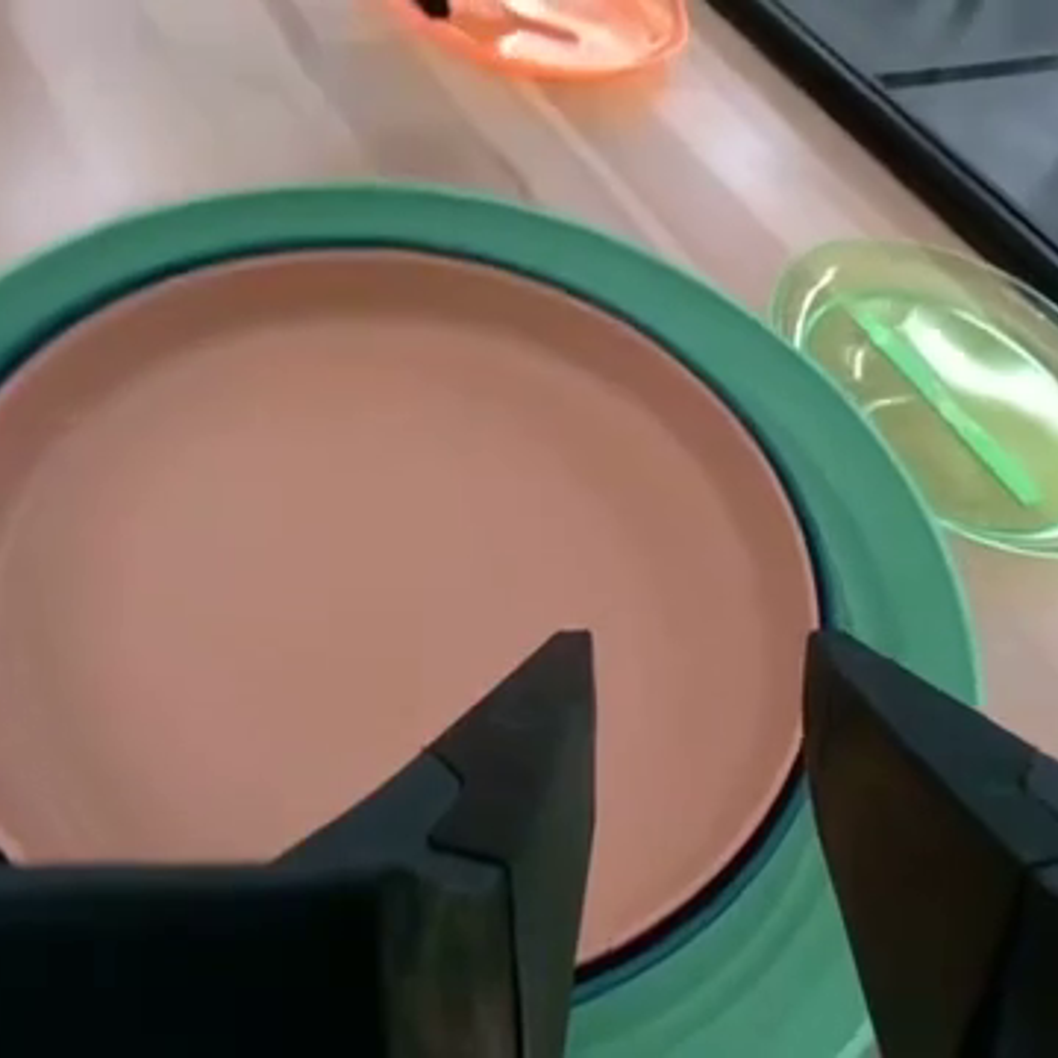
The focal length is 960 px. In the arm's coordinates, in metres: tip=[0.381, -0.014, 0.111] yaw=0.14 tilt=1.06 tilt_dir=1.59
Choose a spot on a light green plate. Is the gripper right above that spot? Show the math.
Light green plate: pixel (862, 530)
Going straight down, the gripper lands at: (535, 973)
Gap right in the image ≈ 0.077 m
Gap up in the image ≈ 0.107 m
Image right, in the arm's axes = (cos(yaw), sin(yaw)) = (cos(0.14), sin(0.14)) = (0.990, 0.140)
Image up, in the arm's axes = (-sin(yaw), cos(yaw)) = (-0.140, 0.990)
Move = gap right × image right + gap up × image up = 0.077 × (0.990, 0.140) + 0.107 × (-0.140, 0.990) = (0.061, 0.117) m
Goal = tip + move = (0.381, -0.014) + (0.061, 0.117) = (0.442, 0.103) m
Length of the move = √(0.061² + 0.117²) = 0.132 m
Lined up (within 0.02 m)? 0.132 ≥ 0.02, so no
